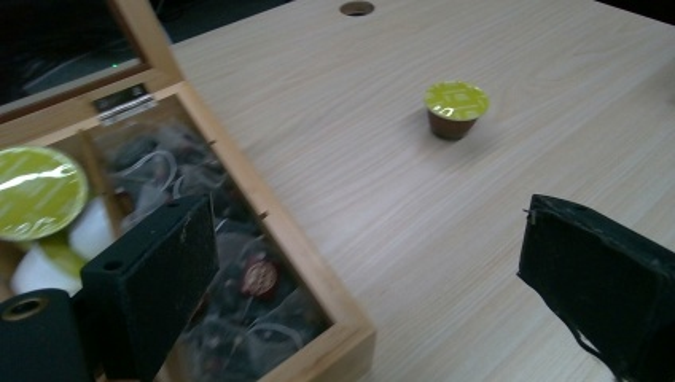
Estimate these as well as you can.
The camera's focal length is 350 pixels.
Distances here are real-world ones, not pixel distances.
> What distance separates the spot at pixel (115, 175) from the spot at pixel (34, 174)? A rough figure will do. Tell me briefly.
Approximately 4 cm.
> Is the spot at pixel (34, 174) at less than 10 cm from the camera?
No.
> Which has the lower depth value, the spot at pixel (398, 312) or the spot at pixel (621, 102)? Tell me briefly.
That's the spot at pixel (398, 312).
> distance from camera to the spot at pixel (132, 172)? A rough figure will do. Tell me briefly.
Roughly 22 cm.
